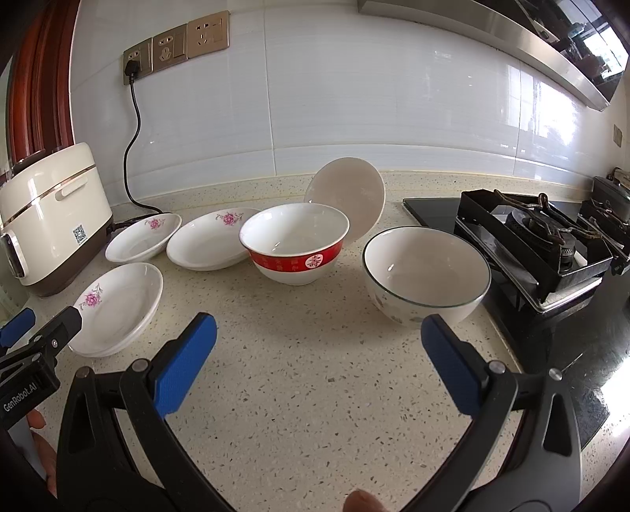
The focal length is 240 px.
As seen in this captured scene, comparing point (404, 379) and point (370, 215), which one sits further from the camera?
point (370, 215)

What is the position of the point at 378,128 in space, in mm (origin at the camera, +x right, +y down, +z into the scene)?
(113, -215, 388)

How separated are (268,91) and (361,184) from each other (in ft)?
0.817

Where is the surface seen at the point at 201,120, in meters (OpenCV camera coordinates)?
(-0.212, -0.239, 0.369)

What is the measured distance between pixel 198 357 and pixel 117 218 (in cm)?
58.4

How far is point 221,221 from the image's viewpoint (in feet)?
1.178

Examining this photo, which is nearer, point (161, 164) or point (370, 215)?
point (370, 215)

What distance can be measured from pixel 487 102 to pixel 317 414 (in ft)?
1.916

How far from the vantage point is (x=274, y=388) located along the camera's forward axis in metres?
0.147

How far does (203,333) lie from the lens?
86 millimetres

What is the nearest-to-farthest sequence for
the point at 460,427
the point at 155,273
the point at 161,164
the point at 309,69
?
the point at 460,427
the point at 155,273
the point at 309,69
the point at 161,164

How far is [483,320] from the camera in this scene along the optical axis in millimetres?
178

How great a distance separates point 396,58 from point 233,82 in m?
0.294

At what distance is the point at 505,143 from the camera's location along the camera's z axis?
38.0 cm

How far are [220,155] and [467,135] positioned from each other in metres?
0.490

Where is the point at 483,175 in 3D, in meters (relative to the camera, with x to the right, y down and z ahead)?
(0.365, -0.160, 0.419)

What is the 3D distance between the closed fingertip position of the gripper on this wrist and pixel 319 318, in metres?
0.075

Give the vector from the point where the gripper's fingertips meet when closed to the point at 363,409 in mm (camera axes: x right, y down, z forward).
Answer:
(30, 67, 1)

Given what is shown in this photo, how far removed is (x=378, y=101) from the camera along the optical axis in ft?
1.188

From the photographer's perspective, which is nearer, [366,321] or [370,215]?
[366,321]

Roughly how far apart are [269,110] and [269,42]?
0.441ft

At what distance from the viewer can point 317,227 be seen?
0.266 m

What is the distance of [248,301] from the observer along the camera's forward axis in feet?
0.727

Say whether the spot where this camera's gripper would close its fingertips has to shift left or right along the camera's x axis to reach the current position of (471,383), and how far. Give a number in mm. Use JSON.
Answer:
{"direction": "right", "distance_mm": 47}

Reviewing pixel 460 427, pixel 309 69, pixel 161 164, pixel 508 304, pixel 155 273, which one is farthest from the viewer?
pixel 161 164

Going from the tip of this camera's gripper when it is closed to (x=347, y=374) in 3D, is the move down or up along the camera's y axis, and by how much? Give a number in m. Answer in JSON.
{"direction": "down", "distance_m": 0.052}

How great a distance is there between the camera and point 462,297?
0.187 meters
